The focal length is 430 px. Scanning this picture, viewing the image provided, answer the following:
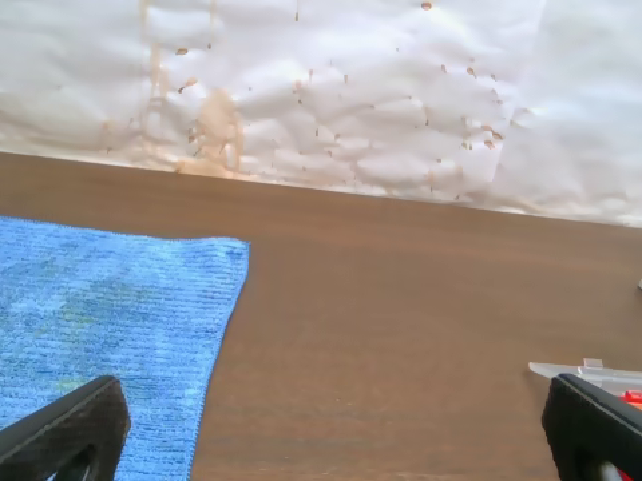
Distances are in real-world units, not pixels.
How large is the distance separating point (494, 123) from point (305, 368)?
43.8cm

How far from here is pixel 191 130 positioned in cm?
58.3

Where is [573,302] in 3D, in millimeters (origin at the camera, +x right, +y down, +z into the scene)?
(266, 66, 452)

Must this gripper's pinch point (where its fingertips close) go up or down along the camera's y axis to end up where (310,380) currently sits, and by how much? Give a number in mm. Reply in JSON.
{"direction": "down", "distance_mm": 66}

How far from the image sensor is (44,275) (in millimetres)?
371

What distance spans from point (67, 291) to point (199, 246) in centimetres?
12.2

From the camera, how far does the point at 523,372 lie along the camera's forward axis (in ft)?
1.160

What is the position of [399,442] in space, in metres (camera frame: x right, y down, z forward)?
(0.051, 0.132, 0.281)

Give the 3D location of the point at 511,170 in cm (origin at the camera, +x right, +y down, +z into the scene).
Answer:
(27.2, -10.0, 61.4)

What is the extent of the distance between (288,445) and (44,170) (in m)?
0.495

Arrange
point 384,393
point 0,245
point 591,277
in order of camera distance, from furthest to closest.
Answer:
point 591,277, point 0,245, point 384,393

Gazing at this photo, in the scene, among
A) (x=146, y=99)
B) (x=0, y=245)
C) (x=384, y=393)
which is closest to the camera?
(x=384, y=393)

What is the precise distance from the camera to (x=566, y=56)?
0.549 metres

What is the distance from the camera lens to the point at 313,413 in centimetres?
29.1

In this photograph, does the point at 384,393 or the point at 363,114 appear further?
the point at 363,114

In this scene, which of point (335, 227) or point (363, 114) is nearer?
point (335, 227)

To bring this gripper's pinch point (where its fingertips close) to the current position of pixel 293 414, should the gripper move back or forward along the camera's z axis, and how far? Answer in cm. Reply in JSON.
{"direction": "forward", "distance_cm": 19.3}

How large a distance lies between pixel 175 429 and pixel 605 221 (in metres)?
0.670

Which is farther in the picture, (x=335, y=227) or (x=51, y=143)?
(x=51, y=143)

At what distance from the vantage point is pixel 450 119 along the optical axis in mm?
580

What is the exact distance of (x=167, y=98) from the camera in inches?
22.13

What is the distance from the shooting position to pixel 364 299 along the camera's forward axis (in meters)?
0.409

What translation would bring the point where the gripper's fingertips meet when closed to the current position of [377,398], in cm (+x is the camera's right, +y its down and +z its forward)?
(4.0, 7.8, 21.4)

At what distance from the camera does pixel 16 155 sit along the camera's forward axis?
0.585 m

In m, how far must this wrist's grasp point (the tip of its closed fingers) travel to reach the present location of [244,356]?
0.244

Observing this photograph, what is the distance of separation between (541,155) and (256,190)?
401 mm

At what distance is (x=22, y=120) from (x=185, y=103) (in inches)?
8.67
